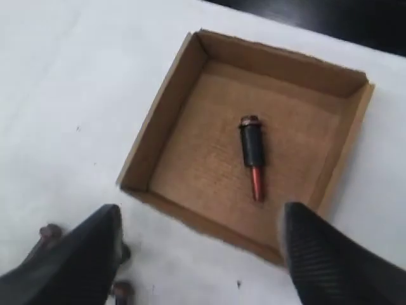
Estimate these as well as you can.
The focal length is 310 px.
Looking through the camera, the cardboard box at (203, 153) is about 289mm away.
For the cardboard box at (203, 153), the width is 158mm.
